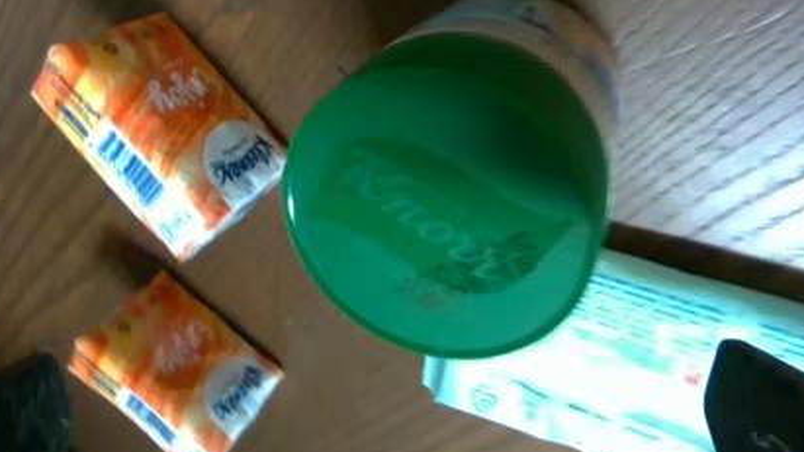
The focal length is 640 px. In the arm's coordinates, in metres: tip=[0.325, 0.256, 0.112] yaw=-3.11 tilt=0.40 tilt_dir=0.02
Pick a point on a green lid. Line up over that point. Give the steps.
Green lid: at (448, 163)
Spot straight below the gripper: (451, 274)
Error right in the image ≈ -0.002 m
Error up in the image ≈ 0.023 m
Image right, in the arm's axes = (cos(yaw), sin(yaw)) = (cos(-3.11), sin(-3.11)) = (-1.000, -0.032)
Image up, in the arm's axes = (-sin(yaw), cos(yaw)) = (0.032, -1.000)
Move = error right · image right + error up · image up = -0.002 · (-1.000, -0.032) + 0.023 · (0.032, -1.000) = (0.003, -0.023) m
Target = tip + move = (0.325, 0.256) + (0.003, -0.023) = (0.328, 0.233) m
Length of the move = √(0.003² + (-0.023)²) = 0.023 m
Already lined up (within 0.02 m)? 0.023 ≥ 0.02, so no
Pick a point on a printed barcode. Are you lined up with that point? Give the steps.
Printed barcode: at (114, 149)
Spot straight below the gripper: (451, 274)
Error right in the image ≈ -0.120 m
Error up in the image ≈ -0.005 m (measured in the arm's xy plane; from this camera angle, the point appears above the landing spot)
Image right, in the arm's axes = (cos(yaw), sin(yaw)) = (cos(-3.11), sin(-3.11)) = (-1.000, -0.032)
Image up, in the arm's axes = (-sin(yaw), cos(yaw)) = (0.032, -1.000)
Move = error right · image right + error up · image up = -0.120 · (-1.000, -0.032) + (-0.005) · (0.032, -1.000) = (0.120, 0.009) m
Target = tip + move = (0.325, 0.256) + (0.120, 0.009) = (0.445, 0.265) m
Length of the move = √(0.120² + 0.009²) = 0.120 m
Lined up (within 0.02 m)? 0.120 ≥ 0.02, so no
